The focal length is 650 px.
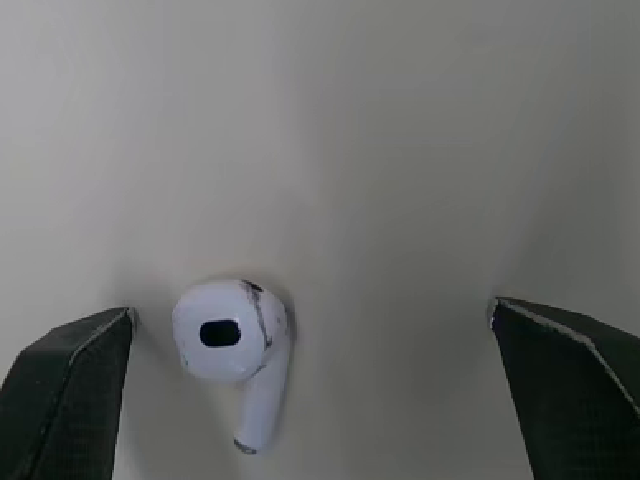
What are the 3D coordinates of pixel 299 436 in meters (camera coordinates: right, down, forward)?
(-0.004, 0.035, 0.114)

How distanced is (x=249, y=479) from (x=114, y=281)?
0.04 metres

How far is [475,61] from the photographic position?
0.308 feet

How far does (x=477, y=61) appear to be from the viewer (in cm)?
9.4

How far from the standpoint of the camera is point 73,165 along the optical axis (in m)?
0.10

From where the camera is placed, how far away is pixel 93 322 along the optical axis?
88 mm

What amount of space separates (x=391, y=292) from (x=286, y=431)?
0.106 ft

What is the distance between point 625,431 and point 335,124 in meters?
0.06

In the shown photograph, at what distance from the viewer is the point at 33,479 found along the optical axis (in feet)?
0.20

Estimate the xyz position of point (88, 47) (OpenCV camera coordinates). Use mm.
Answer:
(-34, -28, 92)

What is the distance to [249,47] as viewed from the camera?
9.2 cm

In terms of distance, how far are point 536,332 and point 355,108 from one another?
40 millimetres

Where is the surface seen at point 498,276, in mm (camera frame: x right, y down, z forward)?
(28, 6, 105)

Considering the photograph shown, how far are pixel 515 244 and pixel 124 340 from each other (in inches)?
2.43

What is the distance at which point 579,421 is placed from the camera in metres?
0.08

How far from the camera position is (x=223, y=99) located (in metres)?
0.10

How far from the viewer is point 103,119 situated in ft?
0.31

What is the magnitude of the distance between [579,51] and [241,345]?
0.212ft
